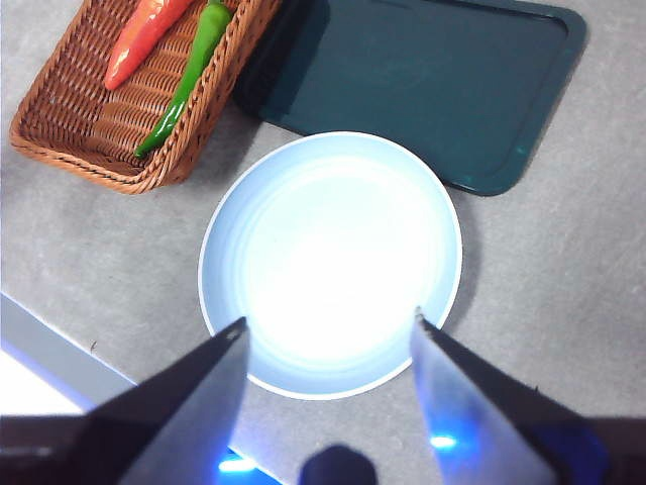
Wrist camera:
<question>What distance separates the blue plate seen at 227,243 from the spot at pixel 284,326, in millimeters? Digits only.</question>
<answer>87</answer>
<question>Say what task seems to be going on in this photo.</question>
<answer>A gripper seems to be getting ready to move items among a basket, a plate and a tray, though it isn't holding anything yet.</answer>
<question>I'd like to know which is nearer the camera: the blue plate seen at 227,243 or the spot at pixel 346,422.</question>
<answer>spot at pixel 346,422</answer>
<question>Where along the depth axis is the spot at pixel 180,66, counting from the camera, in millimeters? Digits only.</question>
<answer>451</answer>
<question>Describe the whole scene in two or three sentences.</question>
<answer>A pale, round, empty plate sits in the middle of a grey surface, with a dark rectangular tray behind it. At the upper left, a brown wicker basket holds a red pepper and a green one. Two dark gripper fingers reach in from the bottom, and blue light shows near them.</answer>
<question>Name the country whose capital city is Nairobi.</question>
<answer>Kenya</answer>
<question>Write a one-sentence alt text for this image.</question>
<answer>An open gripper above an empty pale round plate, with a dark tray and a wicker basket of peppers nearby on a grey surface.</answer>
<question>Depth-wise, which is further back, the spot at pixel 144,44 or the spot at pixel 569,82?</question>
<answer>spot at pixel 144,44</answer>
